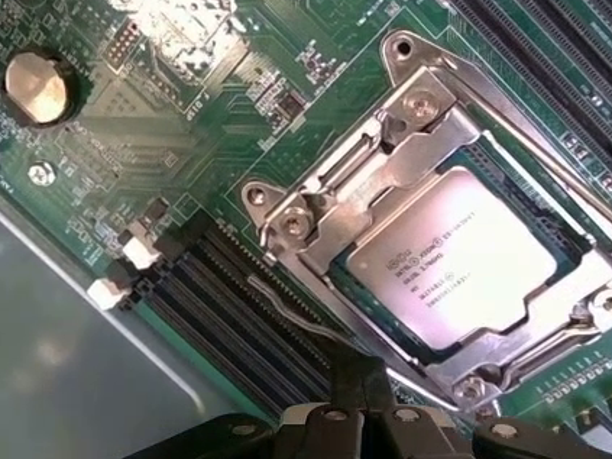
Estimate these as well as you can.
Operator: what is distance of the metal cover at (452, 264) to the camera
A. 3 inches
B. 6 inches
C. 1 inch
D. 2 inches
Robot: B
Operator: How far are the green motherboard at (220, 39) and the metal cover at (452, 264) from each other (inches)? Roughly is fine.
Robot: 3 inches.
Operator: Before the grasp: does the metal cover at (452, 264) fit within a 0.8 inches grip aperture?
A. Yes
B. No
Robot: B
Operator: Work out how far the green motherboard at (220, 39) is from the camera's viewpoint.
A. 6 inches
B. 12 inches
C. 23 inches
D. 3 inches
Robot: A
